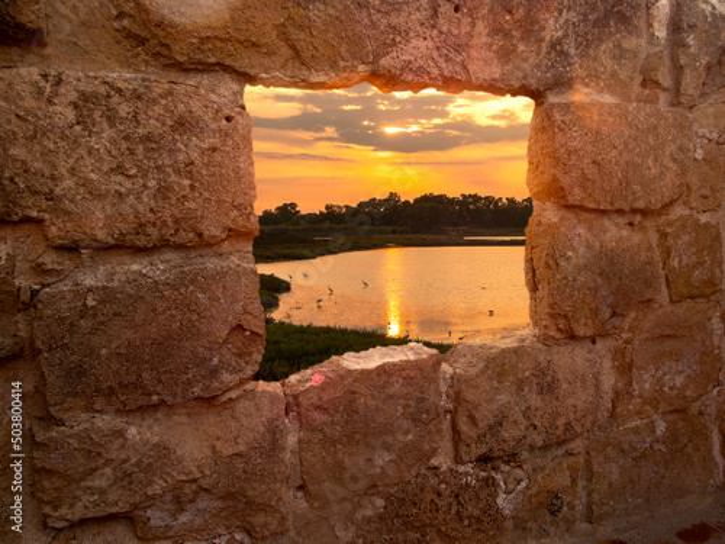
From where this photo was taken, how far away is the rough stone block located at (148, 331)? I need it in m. 1.241
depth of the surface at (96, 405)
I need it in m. 1.232
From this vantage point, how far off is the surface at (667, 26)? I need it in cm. 147.4
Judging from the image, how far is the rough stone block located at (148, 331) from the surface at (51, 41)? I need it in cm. 52.7
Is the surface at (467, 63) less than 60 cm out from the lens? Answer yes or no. no
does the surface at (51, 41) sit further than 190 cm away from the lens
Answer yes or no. no
